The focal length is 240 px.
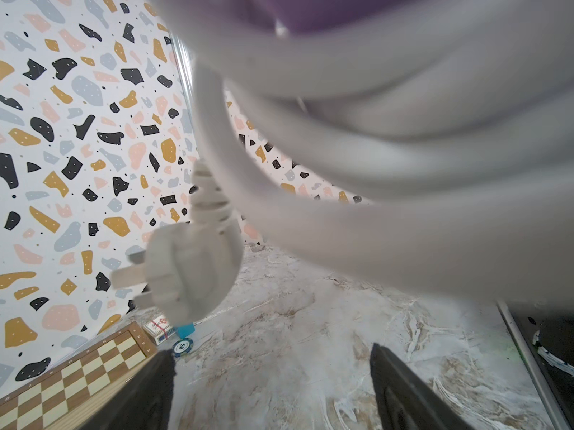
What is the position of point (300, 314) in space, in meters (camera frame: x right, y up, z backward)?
(0.025, -0.180, -0.458)

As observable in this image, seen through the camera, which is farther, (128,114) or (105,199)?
(128,114)

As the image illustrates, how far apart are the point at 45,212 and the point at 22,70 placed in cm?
24.0

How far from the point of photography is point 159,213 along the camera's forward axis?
654mm

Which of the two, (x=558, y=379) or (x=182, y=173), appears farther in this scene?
(x=182, y=173)

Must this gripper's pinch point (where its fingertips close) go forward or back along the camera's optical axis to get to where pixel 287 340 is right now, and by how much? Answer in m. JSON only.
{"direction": "forward", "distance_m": 0.310}

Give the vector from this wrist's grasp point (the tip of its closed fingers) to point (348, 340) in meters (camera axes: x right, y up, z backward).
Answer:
(0.102, -0.135, -0.294)

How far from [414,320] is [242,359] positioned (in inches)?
11.39

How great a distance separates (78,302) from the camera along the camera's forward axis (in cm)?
47.2

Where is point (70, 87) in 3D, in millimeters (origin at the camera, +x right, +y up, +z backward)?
(-445, 244, -479)

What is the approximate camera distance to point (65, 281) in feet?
1.49

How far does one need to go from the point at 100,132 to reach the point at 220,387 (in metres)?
0.55

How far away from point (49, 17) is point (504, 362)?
924mm

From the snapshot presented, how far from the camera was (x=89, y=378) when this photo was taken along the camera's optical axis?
34.1 cm

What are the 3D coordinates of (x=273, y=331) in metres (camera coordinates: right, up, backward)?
(-0.026, -0.197, -0.425)

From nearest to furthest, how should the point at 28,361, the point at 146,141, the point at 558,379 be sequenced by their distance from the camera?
the point at 558,379, the point at 28,361, the point at 146,141

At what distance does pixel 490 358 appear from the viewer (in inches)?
13.07

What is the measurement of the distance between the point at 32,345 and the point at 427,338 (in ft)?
2.23

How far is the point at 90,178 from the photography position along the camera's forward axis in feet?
1.65

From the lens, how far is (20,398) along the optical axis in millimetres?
323

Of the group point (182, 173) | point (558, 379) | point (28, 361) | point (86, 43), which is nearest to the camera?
point (558, 379)

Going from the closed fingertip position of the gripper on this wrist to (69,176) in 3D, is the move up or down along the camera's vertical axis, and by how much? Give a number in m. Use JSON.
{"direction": "up", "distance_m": 0.127}

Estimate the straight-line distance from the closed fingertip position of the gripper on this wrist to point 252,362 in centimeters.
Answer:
32.6

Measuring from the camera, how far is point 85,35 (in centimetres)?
50.8

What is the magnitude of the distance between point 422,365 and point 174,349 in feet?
1.29

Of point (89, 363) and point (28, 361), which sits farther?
point (28, 361)

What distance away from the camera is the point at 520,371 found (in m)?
0.31
